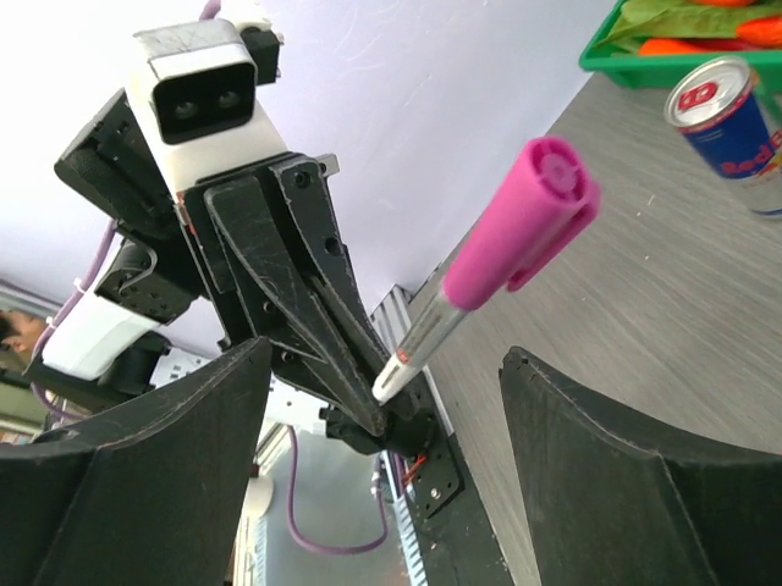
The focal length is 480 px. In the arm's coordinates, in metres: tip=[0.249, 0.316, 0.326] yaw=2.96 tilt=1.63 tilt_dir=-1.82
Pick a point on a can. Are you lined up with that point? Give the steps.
Can: pixel (721, 106)
Spot straight below the gripper: (397, 357)
Error right in the picture ≈ 0.124 m
Error up in the picture ≈ 0.203 m
Picture right, in the arm's axes = (cos(yaw), sin(yaw)) = (cos(2.96), sin(2.96)) = (-0.984, 0.181)
Picture up, in the arm's axes = (-sin(yaw), cos(yaw)) = (-0.181, -0.984)
Move = error right × picture right + error up × picture up = 0.124 × (-0.984, 0.181) + 0.203 × (-0.181, -0.984) = (-0.159, -0.177) m
New position = tip + move = (0.249, 0.316) + (-0.159, -0.177) = (0.090, 0.139) m
Length of the move = √((-0.159)² + (-0.177)²) = 0.238 m
Lined up (within 0.02 m)? 0.238 ≥ 0.02, so no
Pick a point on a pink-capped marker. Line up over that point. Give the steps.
Pink-capped marker: pixel (546, 200)
Spot straight below the gripper: (397, 357)
Error right in the picture ≈ 0.078 m
Error up in the picture ≈ -0.039 m (as if seen from straight overhead; perspective puts the point's pixel above the landing spot)
Picture right, in the arm's axes = (cos(yaw), sin(yaw)) = (cos(2.96), sin(2.96)) = (-0.984, 0.181)
Picture up, in the arm's axes = (-sin(yaw), cos(yaw)) = (-0.181, -0.984)
Move = error right × picture right + error up × picture up = 0.078 × (-0.984, 0.181) + (-0.039) × (-0.181, -0.984) = (-0.070, 0.052) m
New position = tip + move = (0.249, 0.316) + (-0.070, 0.052) = (0.179, 0.368) m
Length of the move = √((-0.070)² + 0.052²) = 0.087 m
Already lined up (within 0.02 m)? 0.087 ≥ 0.02, so no
